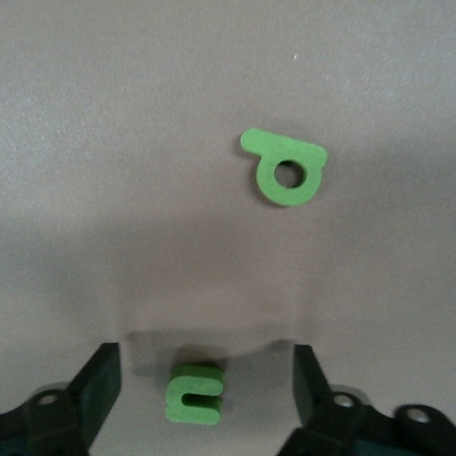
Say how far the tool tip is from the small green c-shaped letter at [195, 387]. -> ~0.5 inches
